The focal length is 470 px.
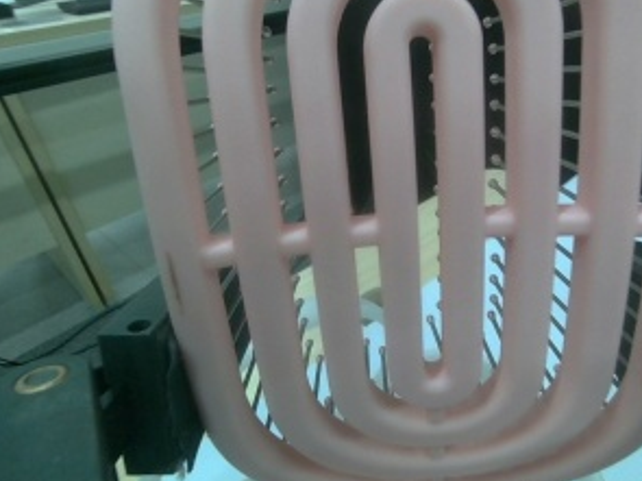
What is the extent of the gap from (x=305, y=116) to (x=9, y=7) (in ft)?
4.814

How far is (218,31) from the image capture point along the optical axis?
2.24 inches

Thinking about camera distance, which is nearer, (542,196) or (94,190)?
(542,196)

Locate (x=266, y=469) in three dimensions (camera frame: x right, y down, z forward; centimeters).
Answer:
(-0.9, 3.8, 8.0)

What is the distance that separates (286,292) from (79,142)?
128.3 centimetres

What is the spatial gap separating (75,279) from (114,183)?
0.981 ft

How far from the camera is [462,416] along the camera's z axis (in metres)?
0.072

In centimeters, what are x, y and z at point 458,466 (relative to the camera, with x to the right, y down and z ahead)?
(2.2, 3.7, 7.5)

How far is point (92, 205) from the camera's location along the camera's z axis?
1269mm

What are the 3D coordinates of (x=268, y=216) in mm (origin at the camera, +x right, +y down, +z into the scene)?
(-6, -3, 62)

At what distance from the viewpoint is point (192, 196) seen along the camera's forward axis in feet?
0.211

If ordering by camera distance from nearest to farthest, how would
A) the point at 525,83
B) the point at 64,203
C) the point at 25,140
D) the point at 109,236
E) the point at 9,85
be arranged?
the point at 525,83
the point at 9,85
the point at 25,140
the point at 64,203
the point at 109,236

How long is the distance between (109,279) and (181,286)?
57.53 inches

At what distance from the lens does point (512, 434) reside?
72mm

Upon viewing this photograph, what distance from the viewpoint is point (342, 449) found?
2.98 inches

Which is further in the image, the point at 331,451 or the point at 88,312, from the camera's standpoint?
the point at 88,312

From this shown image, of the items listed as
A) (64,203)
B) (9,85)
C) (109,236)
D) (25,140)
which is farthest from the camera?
(109,236)

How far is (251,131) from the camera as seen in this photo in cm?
5.9

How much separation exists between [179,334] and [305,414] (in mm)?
23

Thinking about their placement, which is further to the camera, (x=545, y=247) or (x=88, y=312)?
(x=88, y=312)

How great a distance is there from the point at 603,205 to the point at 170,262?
58mm

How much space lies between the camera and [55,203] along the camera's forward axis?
1209 mm

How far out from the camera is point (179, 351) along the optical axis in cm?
7.5
